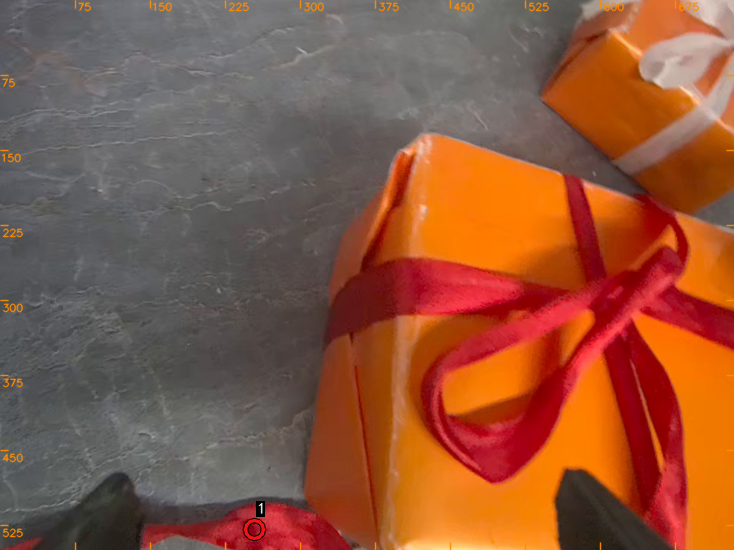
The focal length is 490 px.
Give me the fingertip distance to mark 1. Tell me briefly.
Close to 6.3 in.
